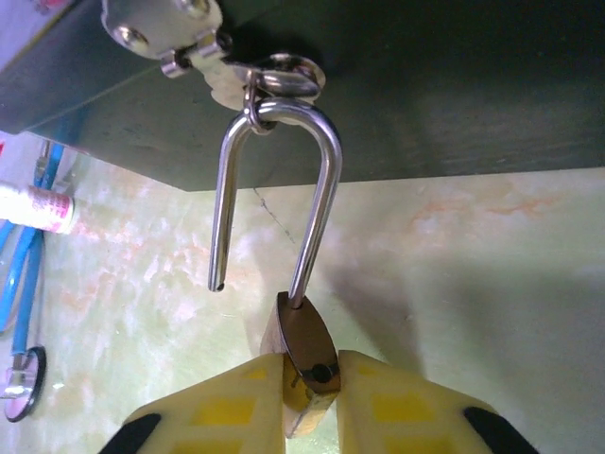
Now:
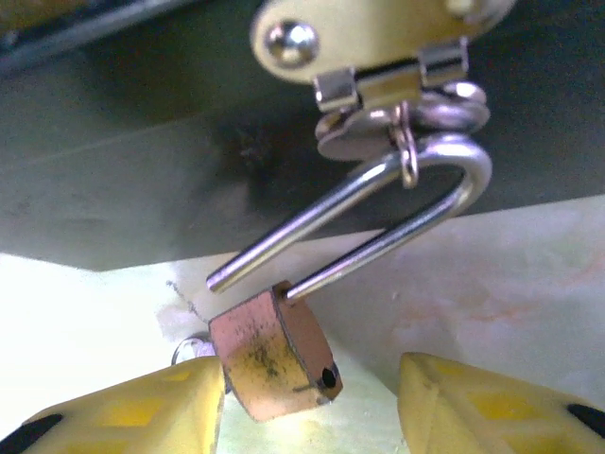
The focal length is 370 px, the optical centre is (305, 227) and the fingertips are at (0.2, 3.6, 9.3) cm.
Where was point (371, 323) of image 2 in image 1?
[396, 216]
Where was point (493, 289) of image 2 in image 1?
[518, 183]
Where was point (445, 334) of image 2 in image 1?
[462, 226]
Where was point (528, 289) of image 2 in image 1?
[556, 182]
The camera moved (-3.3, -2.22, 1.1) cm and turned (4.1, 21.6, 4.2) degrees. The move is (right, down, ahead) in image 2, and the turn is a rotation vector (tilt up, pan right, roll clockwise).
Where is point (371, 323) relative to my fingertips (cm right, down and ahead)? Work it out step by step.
Same point in image 1: (396, 216)
Lens distortion: small
Without the rotation = (396, 216) rotated by (-4.1, -21.6, -4.2) degrees = (254, 241)
Shift in x = 254 - 371 = -117 px
Pixels from centre = 254 - 305 = -51 px
Depth = (focal length · move right - pixels from centre · move ahead) / shift = (370 · (-3.3) - (-51) · 1.1) / (-117) = (-1221 - (-56.1)) / (-117) = -1164.9 / (-117) = 10.0 cm
Right of the camera = (x - centre x) · depth / focal length = (371 - 305) · 10.0 / 370 = 1.8 cm
Down from the camera = (y - centre y) · depth / focal length = (323 - 227) · 10.0 / 370 = 2.6 cm
From the fingertips = (right, down, depth) - fingertips = (1.8, 2.6, 10.0) - (0.2, 3.6, 9.3) = (1.6, -1.0, 0.7) cm
Between the fingers? maybe
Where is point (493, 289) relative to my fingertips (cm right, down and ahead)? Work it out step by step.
Same point in image 1: (518, 183)
Lens distortion: small
Without the rotation = (518, 183) rotated by (-4.1, -21.6, -4.2) degrees = (356, 205)
Shift in x = 356 - 493 = -137 px
Pixels from centre = 356 - 305 = 51 px
Depth = (focal length · move right - pixels from centre · move ahead) / shift = (370 · (-3.3) - 51 · 1.1) / (-137) = (-1221 - 56.1) / (-137) = -1277.1 / (-137) = 9.3 cm
Right of the camera = (x - centre x) · depth / focal length = (493 - 305) · 9.3 / 370 = 4.7 cm
Down from the camera = (y - centre y) · depth / focal length = (289 - 227) · 9.3 / 370 = 1.6 cm
From the fingertips = (right, down, depth) - fingertips = (4.7, 1.6, 9.3) - (0.2, 3.6, 9.3) = (4.5, -2.0, 0.0) cm
Between the fingers? maybe
